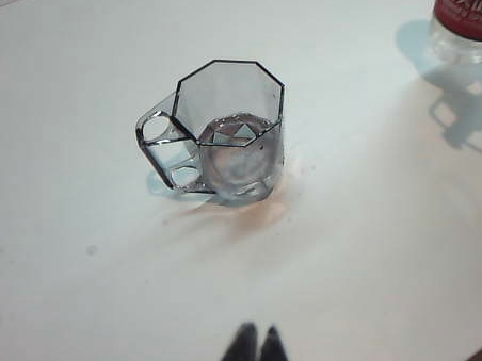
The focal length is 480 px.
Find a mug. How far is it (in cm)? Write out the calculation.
Position in the image: (221, 115)
Endpoints: (209, 63), (209, 193)
Apparent span = 193 - 63 = 130 px
Real span ≈ 10.7 cm
Distance = focal length * real span / apparent span = 480 * 10.7 / 130 = 39.5 cm
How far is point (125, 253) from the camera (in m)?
0.387
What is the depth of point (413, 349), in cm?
35.1
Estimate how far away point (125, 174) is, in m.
0.426
